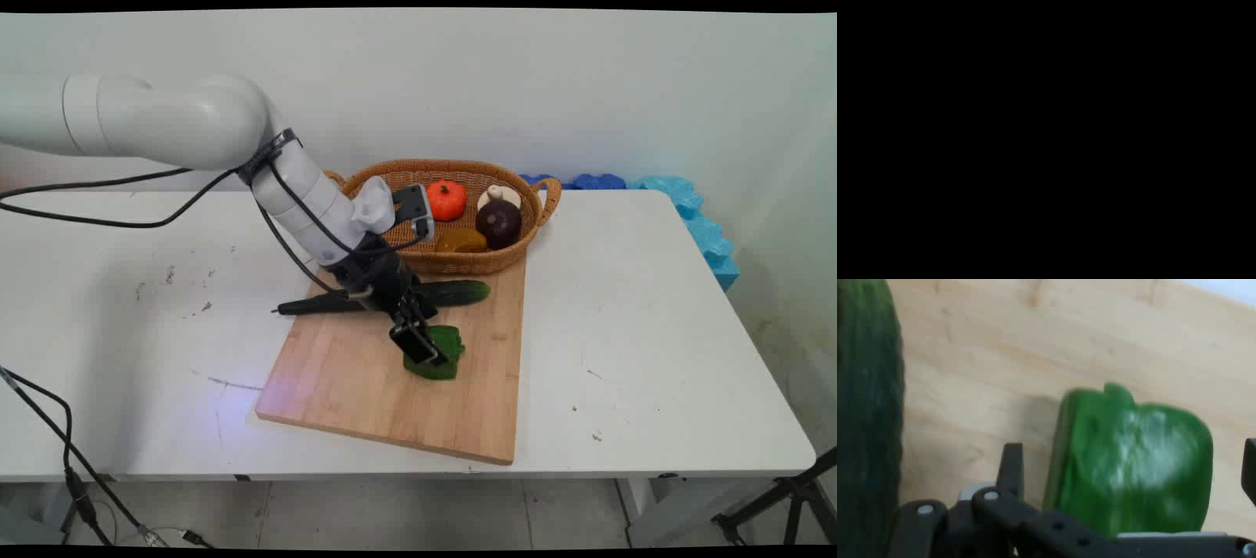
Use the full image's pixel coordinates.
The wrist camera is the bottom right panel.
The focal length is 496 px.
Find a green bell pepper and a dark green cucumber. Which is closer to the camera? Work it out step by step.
Green bell pepper: pixel (1133, 466), depth ≈ 18.7 cm
Dark green cucumber: pixel (854, 424), depth ≈ 20.9 cm
Comparison: 18.7 < 20.9
Closer to the camera: green bell pepper
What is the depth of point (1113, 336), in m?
0.274
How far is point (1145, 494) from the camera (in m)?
0.184
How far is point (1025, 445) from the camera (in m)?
0.252
